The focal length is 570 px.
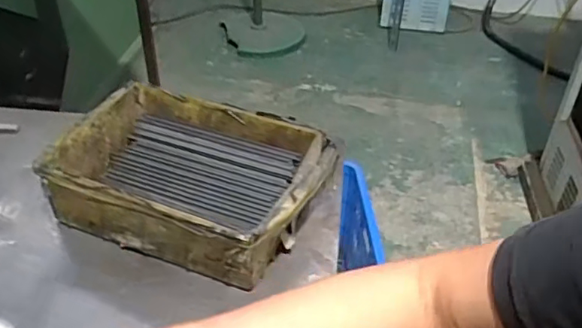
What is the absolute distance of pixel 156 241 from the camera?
1.749 feet

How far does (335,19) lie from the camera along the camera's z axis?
2.648 metres

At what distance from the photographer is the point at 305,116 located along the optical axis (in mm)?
2010

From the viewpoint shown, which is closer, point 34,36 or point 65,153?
point 65,153

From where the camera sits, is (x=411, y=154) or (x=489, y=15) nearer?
(x=411, y=154)

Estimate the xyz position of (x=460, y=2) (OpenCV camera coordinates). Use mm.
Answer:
(786, -748, 2650)

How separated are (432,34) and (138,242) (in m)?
2.152

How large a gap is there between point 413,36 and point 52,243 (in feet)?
6.899

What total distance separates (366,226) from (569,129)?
701mm

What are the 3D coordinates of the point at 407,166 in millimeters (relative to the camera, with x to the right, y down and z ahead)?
(365, 8, 1794)

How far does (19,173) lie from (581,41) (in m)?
1.661

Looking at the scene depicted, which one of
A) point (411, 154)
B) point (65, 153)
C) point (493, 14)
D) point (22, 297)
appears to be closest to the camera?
point (22, 297)

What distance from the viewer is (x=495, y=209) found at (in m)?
1.606

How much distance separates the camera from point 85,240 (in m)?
0.563

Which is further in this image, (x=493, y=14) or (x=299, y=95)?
(x=493, y=14)

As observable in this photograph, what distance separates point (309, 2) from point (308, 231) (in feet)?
7.354

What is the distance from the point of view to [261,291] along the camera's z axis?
1.731 ft

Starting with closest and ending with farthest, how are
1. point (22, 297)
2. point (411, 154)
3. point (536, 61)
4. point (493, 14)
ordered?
point (22, 297) < point (411, 154) < point (536, 61) < point (493, 14)

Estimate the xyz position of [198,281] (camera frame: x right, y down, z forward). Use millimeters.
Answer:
(-86, 109, 531)

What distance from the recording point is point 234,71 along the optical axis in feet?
7.704

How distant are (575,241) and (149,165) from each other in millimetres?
453

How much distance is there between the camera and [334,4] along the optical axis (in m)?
2.680

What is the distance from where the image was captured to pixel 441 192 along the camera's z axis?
1.685m
